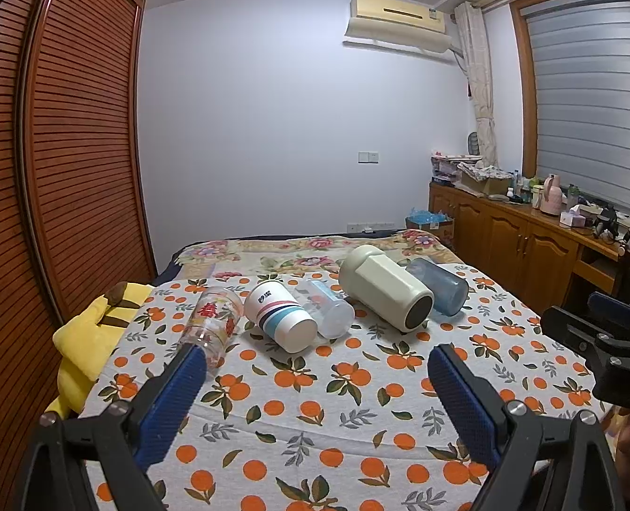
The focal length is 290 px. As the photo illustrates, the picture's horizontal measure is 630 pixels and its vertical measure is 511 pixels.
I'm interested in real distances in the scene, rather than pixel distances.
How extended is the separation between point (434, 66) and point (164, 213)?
8.629ft

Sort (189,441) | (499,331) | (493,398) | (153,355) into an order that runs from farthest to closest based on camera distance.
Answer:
(499,331), (153,355), (189,441), (493,398)

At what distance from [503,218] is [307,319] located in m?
1.685

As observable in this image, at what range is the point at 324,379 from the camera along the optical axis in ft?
0.992

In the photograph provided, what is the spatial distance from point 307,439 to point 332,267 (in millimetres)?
1028

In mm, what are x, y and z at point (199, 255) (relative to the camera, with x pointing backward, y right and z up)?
(-1325, -558, 1)

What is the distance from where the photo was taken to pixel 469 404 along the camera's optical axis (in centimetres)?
7.2

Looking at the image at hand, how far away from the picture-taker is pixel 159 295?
470 millimetres

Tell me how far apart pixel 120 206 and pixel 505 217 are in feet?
6.676

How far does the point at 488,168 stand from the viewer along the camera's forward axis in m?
1.821

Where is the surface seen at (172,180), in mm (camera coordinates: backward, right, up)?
(-2047, -1130, 606)

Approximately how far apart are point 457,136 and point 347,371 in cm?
259.2

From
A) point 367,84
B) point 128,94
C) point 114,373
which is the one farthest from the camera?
point 367,84

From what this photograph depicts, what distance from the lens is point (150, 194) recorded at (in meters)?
2.051

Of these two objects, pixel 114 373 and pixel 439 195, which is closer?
pixel 114 373

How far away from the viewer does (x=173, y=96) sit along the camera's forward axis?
70.84 inches

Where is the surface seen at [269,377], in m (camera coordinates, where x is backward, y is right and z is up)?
(-0.304, -0.051, -0.138)

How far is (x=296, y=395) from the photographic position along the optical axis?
280 millimetres

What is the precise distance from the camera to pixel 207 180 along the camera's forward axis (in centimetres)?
209.8

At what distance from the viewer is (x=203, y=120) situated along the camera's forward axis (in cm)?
192.0

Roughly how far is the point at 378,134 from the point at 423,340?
2.143 m

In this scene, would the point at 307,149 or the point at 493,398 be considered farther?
the point at 307,149

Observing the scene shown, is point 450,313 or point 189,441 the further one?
point 450,313
